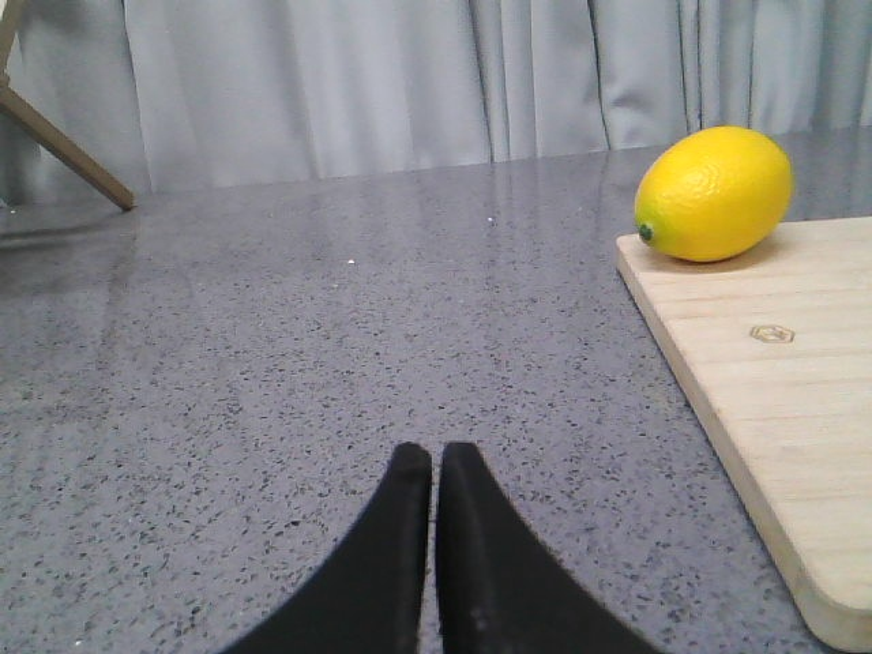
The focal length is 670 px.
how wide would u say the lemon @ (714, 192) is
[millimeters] ~80 mm.
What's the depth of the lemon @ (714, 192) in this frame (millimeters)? ~334 mm.
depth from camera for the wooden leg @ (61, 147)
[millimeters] ~587 mm.
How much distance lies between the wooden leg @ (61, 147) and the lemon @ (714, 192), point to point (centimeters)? ~53.2 cm.
